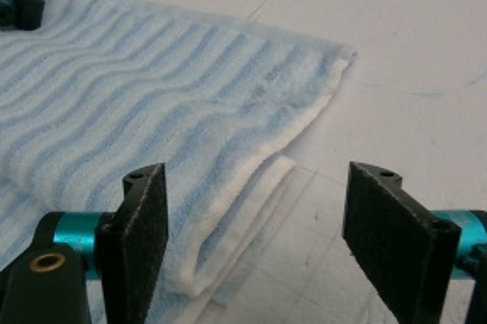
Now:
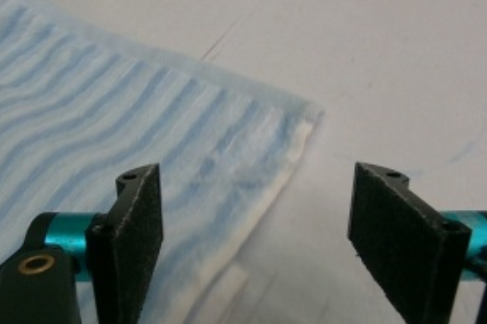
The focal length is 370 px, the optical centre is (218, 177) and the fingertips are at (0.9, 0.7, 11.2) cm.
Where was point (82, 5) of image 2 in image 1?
out of view
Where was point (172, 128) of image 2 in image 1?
[224, 70]
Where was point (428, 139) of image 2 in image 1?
[448, 69]
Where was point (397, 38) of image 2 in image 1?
out of view
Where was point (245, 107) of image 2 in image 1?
[288, 52]
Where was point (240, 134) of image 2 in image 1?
[285, 70]
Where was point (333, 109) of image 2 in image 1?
[364, 50]
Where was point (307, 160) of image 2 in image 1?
[343, 88]
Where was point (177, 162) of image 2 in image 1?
[231, 93]
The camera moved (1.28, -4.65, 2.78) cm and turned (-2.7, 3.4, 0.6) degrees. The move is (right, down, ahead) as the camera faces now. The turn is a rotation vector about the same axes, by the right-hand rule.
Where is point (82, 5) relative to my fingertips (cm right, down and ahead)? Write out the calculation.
In image 1: out of view, so can't triangulate
Depth by eye ≈ 24.9 cm
Right of the camera = (x - centre x) · depth / focal length = (82 - 218) · 24.9 / 370 = -9.2 cm
Down from the camera = (y - centre y) · depth / focal length = (5 - 177) · 24.9 / 370 = -11.6 cm
Offset = (right, down, depth) - fingertips = (-9.2, -11.6, 24.9) - (0.9, 0.7, 11.2) = (-10.1, -12.3, 13.7) cm
Would the fingertips close on that exact spot? no
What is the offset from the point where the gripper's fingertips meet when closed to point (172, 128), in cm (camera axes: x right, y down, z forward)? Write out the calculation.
In image 1: (224, 70)
Lens distortion: small
Without the rotation = (224, 70) rotated by (2.7, -3.4, -0.6) degrees = (201, 51)
Shift in y = 51 - 128 = -77 px
Pixels from centre = 51 - 177 = -126 px
Depth = (focal length · move down - pixels from centre · move ahead) / shift = (370 · (-4.65) - (-126) · 2.78) / (-77) = (-1720.5 - (-350.28)) / (-77) = -1370.22 / (-77) = 17.8 cm
Right of the camera = (x - centre x) · depth / focal length = (172 - 218) · 17.8 / 370 = -2.2 cm
Down from the camera = (y - centre y) · depth / focal length = (128 - 177) · 17.8 / 370 = -2.4 cm
Offset = (right, down, depth) - fingertips = (-2.2, -2.4, 17.8) - (0.9, 0.7, 11.2) = (-3.1, -3.1, 6.6) cm
Would the fingertips close on that exact spot? no
